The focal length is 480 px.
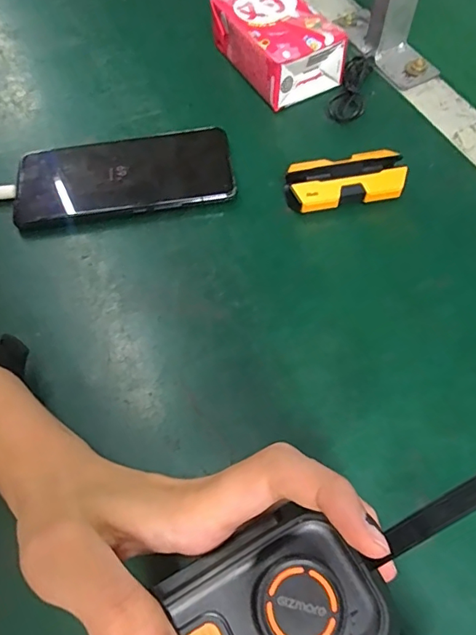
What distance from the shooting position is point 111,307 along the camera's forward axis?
0.305 meters

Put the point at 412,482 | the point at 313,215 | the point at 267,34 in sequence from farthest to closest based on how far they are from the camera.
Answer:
the point at 267,34
the point at 313,215
the point at 412,482

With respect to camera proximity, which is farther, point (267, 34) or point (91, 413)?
point (267, 34)

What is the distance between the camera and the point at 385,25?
0.385 meters

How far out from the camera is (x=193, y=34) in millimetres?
445

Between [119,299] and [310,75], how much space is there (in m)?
0.237

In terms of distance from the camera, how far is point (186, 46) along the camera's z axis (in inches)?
17.08

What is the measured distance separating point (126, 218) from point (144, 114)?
0.112 m

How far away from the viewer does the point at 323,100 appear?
38.8cm

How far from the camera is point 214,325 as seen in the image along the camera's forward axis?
0.296 m

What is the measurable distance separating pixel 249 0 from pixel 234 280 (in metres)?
0.249

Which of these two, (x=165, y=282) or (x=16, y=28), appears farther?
(x=16, y=28)

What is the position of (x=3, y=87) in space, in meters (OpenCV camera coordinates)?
(-0.204, -0.200, 0.417)

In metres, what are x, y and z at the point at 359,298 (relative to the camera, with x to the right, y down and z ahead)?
(0.076, -0.012, 0.300)

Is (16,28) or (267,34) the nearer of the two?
(267,34)

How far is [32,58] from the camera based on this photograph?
437 millimetres

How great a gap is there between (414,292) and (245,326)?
0.108 metres

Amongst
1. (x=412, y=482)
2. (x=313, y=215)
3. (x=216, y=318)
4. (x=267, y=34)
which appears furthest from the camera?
(x=267, y=34)

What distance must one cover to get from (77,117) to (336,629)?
1.287ft

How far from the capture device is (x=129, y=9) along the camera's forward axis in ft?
1.521

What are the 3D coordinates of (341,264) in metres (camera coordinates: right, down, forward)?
(0.068, -0.034, 0.313)

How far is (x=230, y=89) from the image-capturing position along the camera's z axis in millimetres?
405

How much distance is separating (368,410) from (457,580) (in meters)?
0.088
